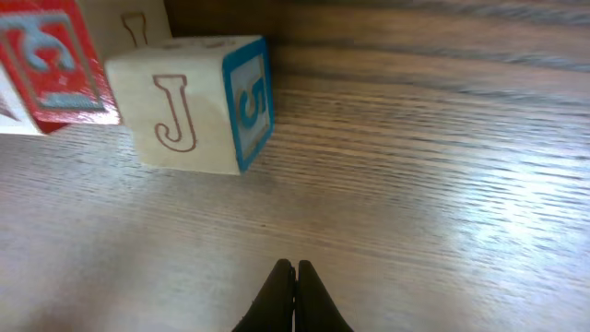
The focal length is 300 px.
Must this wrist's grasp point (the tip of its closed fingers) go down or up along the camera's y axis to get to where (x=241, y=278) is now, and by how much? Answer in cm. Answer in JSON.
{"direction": "down", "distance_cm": 2.3}

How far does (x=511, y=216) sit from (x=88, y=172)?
0.558 feet

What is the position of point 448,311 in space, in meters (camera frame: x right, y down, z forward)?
(0.067, 0.063, 0.127)

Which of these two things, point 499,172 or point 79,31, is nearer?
point 79,31

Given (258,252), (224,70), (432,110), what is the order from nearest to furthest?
(224,70)
(432,110)
(258,252)

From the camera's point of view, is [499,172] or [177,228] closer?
[499,172]

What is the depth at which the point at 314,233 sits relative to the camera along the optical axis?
0.122m

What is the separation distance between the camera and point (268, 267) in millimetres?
141

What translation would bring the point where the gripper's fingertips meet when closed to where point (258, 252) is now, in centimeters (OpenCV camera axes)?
(-1.5, 0.5, 4.2)

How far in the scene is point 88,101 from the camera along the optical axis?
75 mm

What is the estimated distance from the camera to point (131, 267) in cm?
17.1

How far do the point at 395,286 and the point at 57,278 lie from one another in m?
0.218

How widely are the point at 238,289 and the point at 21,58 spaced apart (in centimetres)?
13.0

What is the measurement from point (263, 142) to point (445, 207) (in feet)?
0.215

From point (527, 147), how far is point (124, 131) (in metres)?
0.138

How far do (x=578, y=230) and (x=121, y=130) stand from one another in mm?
164

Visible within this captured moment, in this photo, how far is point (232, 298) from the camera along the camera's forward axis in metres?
0.162

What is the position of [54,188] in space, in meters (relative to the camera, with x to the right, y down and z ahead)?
(-0.120, 0.012, 0.149)

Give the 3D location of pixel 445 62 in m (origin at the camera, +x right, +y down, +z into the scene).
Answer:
(0.040, -0.027, 0.078)

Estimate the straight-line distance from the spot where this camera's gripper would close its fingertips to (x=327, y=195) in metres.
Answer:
0.031

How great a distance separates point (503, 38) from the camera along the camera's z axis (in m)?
0.072

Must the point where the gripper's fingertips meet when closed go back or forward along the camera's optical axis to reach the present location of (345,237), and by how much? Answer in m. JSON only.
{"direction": "forward", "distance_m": 0.024}

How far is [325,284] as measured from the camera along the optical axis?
0.137 meters

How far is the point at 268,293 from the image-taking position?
0.070 metres

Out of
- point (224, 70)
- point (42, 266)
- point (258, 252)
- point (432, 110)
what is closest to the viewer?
point (224, 70)

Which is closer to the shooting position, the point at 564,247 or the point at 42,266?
the point at 564,247

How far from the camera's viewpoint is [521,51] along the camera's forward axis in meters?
0.073
